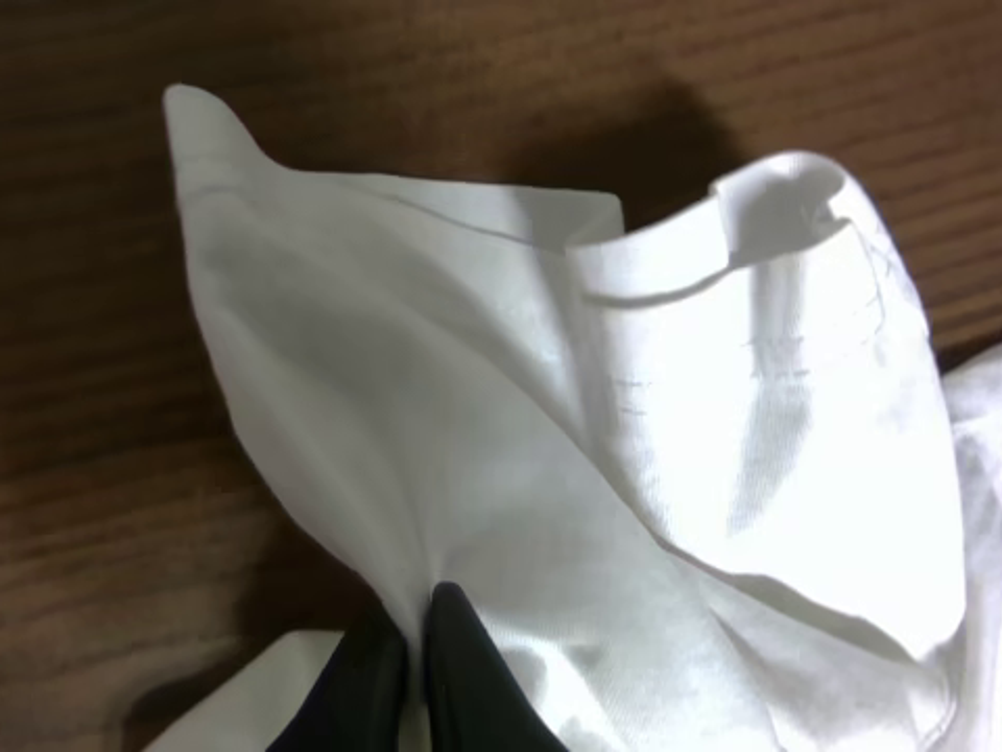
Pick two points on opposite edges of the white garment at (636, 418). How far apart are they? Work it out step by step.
Actual size ≈ 15.1 cm
Opposite edges: (232, 418), (946, 418)
Size in pixels = 946 - 232 = 714 px
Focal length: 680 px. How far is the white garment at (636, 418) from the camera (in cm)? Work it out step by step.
Depth = focal length × actual size / size in pixels = 680 × 15.1 / 714 = 14.4 cm
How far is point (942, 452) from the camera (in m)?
0.146
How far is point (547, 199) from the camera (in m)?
0.135
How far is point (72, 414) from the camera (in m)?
0.122
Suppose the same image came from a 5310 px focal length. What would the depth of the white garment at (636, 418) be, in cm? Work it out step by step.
Depth = focal length × actual size / size in pixels = 5310 × 15.1 / 714 = 112.3 cm
